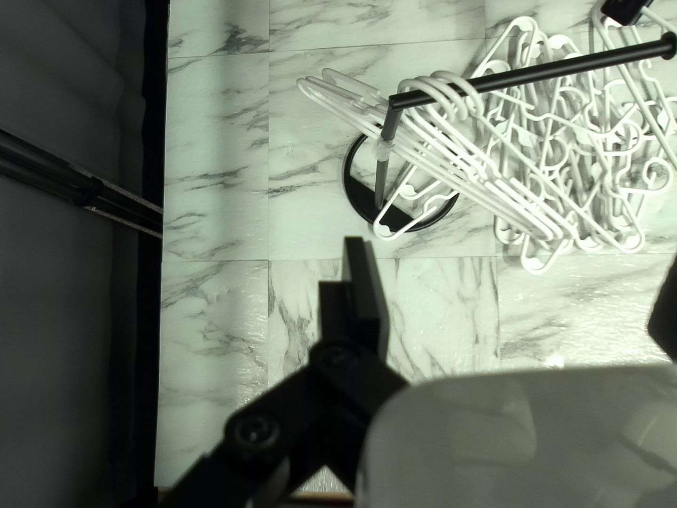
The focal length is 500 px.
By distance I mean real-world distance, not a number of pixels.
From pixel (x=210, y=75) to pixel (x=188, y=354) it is forty-one centimetres.
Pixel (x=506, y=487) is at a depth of seven centimetres.
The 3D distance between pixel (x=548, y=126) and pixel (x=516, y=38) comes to fourteen centimetres.
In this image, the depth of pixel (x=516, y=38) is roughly seventy-four centimetres.
